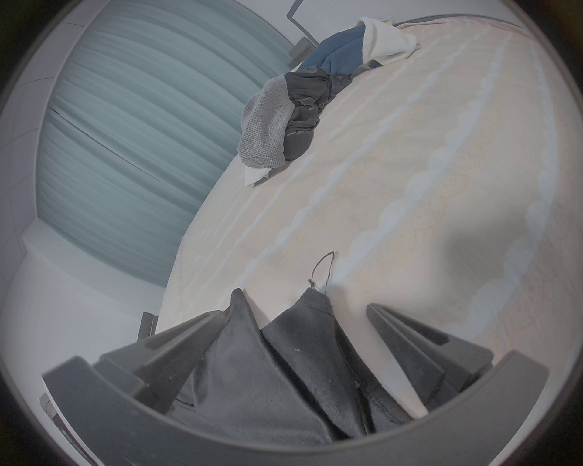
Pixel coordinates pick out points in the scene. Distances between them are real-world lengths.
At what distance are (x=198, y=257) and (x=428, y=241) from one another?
1.786ft

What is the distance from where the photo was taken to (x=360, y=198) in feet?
0.394

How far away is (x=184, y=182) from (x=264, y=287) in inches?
64.13

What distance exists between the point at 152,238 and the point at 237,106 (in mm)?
1725

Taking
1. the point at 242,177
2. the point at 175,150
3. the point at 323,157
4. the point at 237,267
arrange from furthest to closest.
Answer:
the point at 175,150, the point at 242,177, the point at 237,267, the point at 323,157

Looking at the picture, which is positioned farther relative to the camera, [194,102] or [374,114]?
[194,102]

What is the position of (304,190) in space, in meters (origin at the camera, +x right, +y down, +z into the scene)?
(0.016, -0.050, 0.182)

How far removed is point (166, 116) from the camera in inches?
36.65

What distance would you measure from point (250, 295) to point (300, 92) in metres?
0.362

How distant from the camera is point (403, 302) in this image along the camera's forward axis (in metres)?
0.069

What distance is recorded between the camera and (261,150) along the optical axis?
227 mm

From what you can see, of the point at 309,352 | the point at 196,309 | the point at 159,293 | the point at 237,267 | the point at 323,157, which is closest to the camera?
the point at 309,352

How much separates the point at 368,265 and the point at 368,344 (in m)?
0.048

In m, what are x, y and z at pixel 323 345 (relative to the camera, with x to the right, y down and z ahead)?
(0.020, 0.069, 0.084)

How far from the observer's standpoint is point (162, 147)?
1063 mm

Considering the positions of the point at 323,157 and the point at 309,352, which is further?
the point at 323,157

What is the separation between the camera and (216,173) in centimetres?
136.1

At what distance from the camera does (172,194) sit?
1.333m

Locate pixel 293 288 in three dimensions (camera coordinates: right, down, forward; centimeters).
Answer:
(0.2, 4.7, 12.9)

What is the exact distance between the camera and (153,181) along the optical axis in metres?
1.198

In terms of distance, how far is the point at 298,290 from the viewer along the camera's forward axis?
0.408ft

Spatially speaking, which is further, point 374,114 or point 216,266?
point 216,266

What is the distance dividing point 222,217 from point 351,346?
0.428 metres
